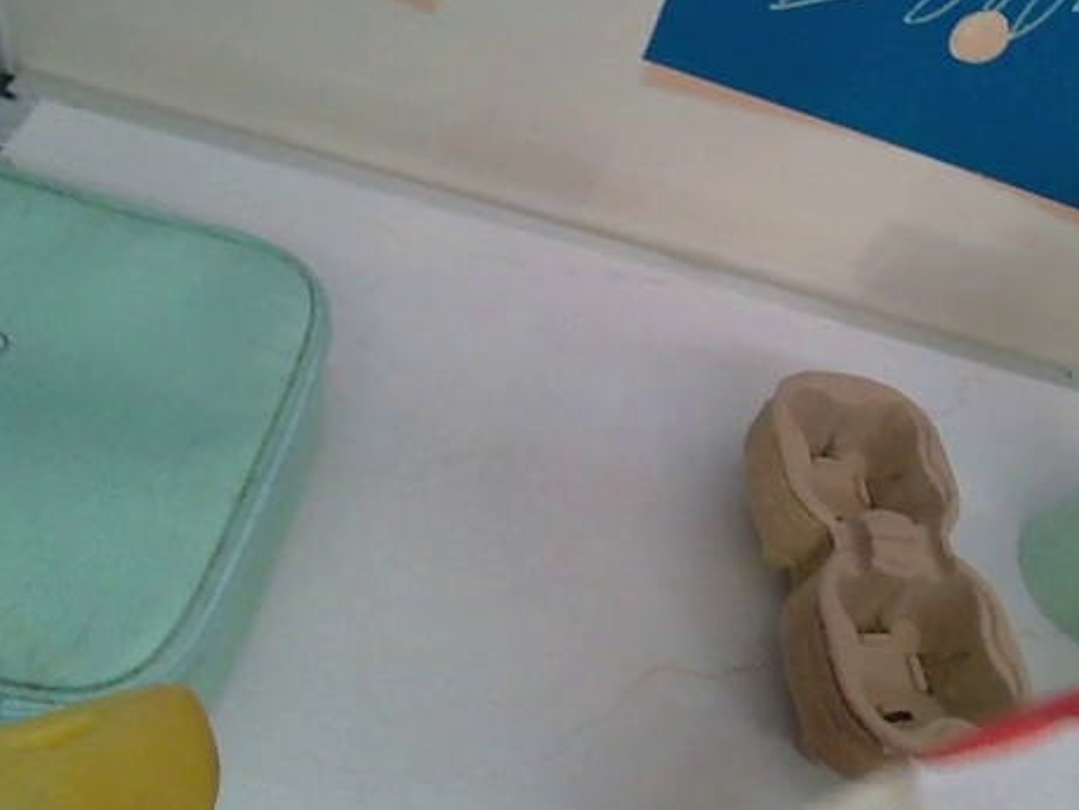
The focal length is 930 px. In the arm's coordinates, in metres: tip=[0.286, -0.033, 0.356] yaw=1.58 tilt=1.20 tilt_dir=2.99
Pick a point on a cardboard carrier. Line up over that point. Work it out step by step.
Cardboard carrier: at (882, 578)
Spot straight below the gripper: below the picture
Gap right in the picture: about 0.214 m
Gap up in the picture: about 0.196 m
Picture right, in the arm's axes = (cos(yaw), sin(yaw)) = (cos(1.58), sin(1.58)) = (-0.009, 1.000)
Picture up, in the arm's axes = (-sin(yaw), cos(yaw)) = (-1.000, -0.009)
Move = gap right * picture right + gap up * picture up = 0.214 * (-0.009, 1.000) + 0.196 * (-1.000, -0.009) = (-0.198, 0.212) m
Target = tip + move = (0.286, -0.033) + (-0.198, 0.212) = (0.088, 0.179) m
Distance to move = sqrt((-0.198)^2 + 0.212^2) = 0.290 m
Lined up already (within 0.02 m)? 0.290 >= 0.02, so no
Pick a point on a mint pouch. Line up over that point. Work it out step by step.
Mint pouch: at (69, 462)
Spot straight below the gripper: below the picture
Gap right in the picture: about -0.142 m
Gap up in the picture: about 0.169 m
Picture right, in the arm's axes = (cos(yaw), sin(yaw)) = (cos(1.58), sin(1.58)) = (-0.009, 1.000)
Picture up, in the arm's axes = (-sin(yaw), cos(yaw)) = (-1.000, -0.009)
Move = gap right * picture right + gap up * picture up = -0.142 * (-0.009, 1.000) + 0.169 * (-1.000, -0.009) = (-0.168, -0.144) m
Target = tip + move = (0.286, -0.033) + (-0.168, -0.144) = (0.118, -0.177) m
Distance to move = sqrt((-0.168)^2 + (-0.144)^2) = 0.221 m
Lined up already (within 0.02 m)? 0.221 >= 0.02, so no
